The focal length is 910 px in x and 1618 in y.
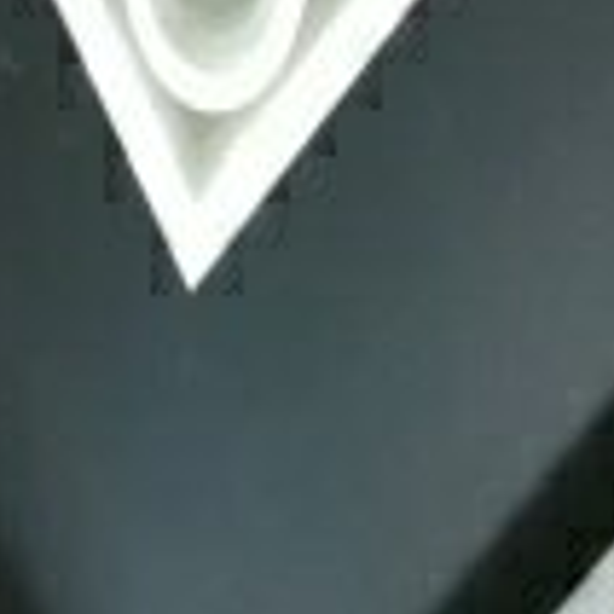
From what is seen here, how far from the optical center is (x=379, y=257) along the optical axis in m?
0.195

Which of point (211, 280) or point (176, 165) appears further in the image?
point (211, 280)

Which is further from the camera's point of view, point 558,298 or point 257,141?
point 558,298

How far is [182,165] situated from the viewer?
157 mm

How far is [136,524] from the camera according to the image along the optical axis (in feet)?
0.660

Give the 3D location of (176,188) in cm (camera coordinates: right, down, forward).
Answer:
(-2.2, -1.2, 15.6)

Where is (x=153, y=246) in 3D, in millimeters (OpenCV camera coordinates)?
(-32, -7, 190)

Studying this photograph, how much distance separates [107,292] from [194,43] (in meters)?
0.042

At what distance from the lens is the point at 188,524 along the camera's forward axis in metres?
0.202

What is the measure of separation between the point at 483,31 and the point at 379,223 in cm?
3.0

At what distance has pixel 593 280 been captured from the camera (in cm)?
20.1

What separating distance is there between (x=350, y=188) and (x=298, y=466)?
3.7 centimetres

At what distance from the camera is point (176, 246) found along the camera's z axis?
0.158 meters

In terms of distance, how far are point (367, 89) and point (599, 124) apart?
49mm

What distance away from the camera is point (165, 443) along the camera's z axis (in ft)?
0.651

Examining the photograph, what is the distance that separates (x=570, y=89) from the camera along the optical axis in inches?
7.56

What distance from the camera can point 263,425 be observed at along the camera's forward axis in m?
0.200

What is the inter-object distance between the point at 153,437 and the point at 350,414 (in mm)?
43

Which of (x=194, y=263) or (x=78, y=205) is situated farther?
(x=78, y=205)

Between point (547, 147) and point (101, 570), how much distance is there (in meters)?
0.109

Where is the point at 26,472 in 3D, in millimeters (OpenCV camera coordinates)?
(-61, 20, 197)
